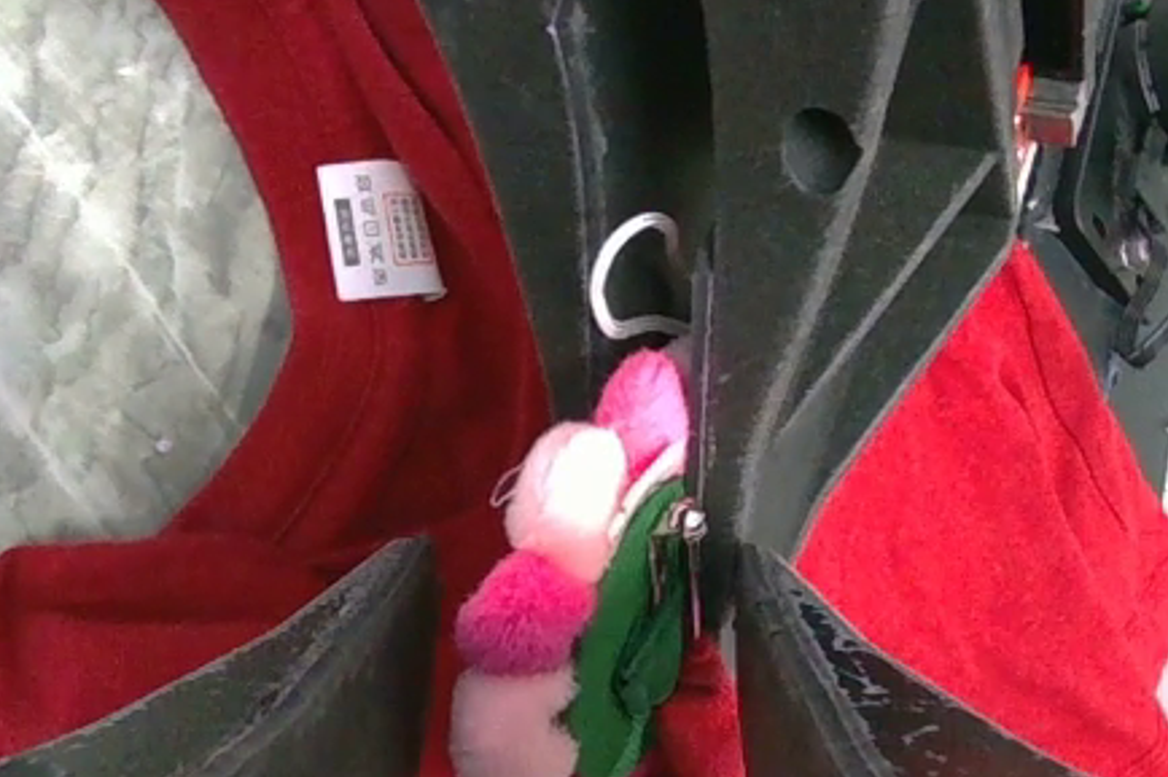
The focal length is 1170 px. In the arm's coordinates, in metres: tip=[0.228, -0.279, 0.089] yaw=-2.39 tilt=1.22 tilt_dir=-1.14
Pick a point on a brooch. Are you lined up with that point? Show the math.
Brooch: at (558, 617)
Where the gripper would land if it went straight down: (584, 570)
Error right in the image ≈ -0.017 m
Error up in the image ≈ -0.008 m
Image right, in the arm's axes = (cos(yaw), sin(yaw)) = (cos(-2.39), sin(-2.39)) = (-0.731, -0.683)
Image up, in the arm's axes = (-sin(yaw), cos(yaw)) = (0.683, -0.731)
Move = error right × image right + error up × image up = -0.017 × (-0.731, -0.683) + (-0.008) × (0.683, -0.731) = (0.007, 0.017) m
Goal = tip + move = (0.228, -0.279) + (0.007, 0.017) = (0.235, -0.262) m
Length of the move = √(0.007² + 0.017²) = 0.018 m
Lined up (within 0.02 m)? 0.018 < 0.02, so yes
